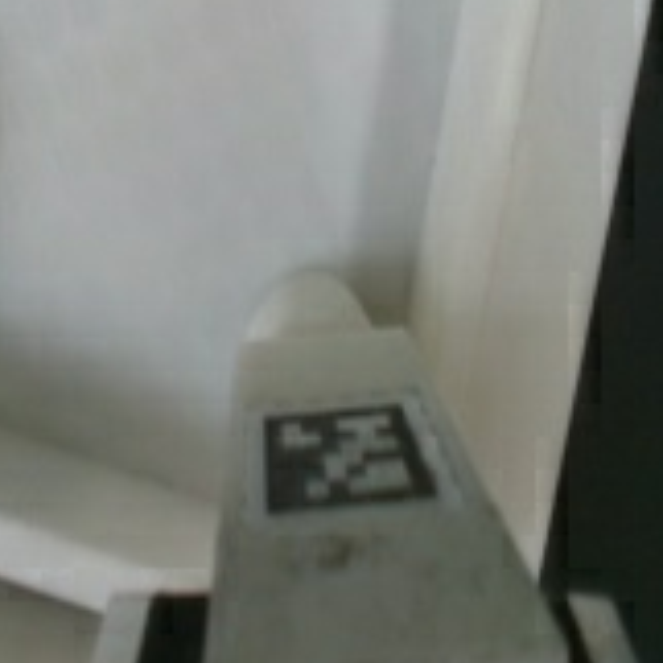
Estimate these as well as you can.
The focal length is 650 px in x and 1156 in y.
Less than 7 cm between the lens and point (660, 22)? Yes or no?
=> no
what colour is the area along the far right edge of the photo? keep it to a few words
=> very dark, almost black
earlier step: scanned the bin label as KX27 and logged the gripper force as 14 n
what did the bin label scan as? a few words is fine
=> it scanned as KX27
Depth of point (590, 18) from the viewer? Use a full sentence.
=> From the viewpoint of this photo, point (590, 18) is 12 cm away.
depth from camera for the panel located at (92, 216)
Use a full sentence.
=> From the lens, the panel located at (92, 216) is about 14 cm away.
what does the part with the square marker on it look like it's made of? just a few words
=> probably plastic
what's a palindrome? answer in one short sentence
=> it's a word or phrase that reads the same forwards and backwards.
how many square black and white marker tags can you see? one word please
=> one
What's the as-the-crow-flies distance from the panel located at (92, 216) to point (175, 372)? Use a full sentence.
=> A straight line from the panel located at (92, 216) to point (175, 372) would be 3 cm long.
